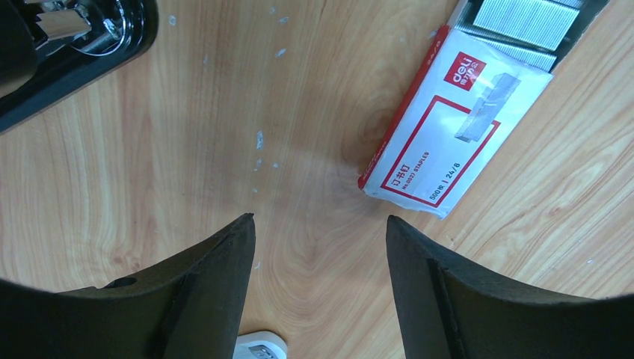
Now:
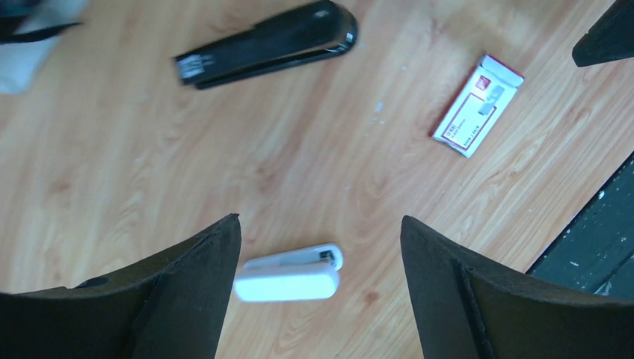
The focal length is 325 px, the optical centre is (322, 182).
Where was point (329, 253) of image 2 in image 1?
[263, 348]
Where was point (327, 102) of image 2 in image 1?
[162, 148]
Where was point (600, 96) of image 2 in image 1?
out of view
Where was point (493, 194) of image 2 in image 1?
[515, 246]
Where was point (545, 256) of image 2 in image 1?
hidden
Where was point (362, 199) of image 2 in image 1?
[287, 278]
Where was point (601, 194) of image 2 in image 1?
out of view
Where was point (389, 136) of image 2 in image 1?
[297, 186]
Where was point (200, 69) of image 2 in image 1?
out of view
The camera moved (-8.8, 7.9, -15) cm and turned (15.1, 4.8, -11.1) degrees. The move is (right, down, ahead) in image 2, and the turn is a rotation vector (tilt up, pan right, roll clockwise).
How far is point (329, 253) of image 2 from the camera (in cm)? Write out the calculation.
In image 1: (263, 348)
Lens distortion: small
With the camera's turn undone = (263, 348) rotated by (-15.1, -4.8, 11.1) degrees = (172, 460)
Shift in y = 460 − 253 = 207 px
Pixels from centre = 460 − 182 = 278 px
Depth = (focal length × move down − pixels from centre × move ahead) / shift = (325 × 7.9 − 278 × (-15)) / 207 = (2567.5 − (-4170)) / 207 = 6737.5 / 207 = 32.5 cm
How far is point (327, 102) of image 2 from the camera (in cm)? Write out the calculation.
In image 1: (162, 148)
Lens distortion: small
With the camera's turn undone = (162, 148) rotated by (-15.1, -4.8, 11.1) degrees = (129, 200)
Shift in x = 129 − 327 = -198 px
Pixels from centre = 129 − 322 = -193 px
Depth = (focal length × move right − pixels from centre × move ahead) / shift = (325 × (-8.8) − (-193) × (-15)) / (-198) = (-2860 − 2895) / (-198) = -5755 / (-198) = 29.1 cm
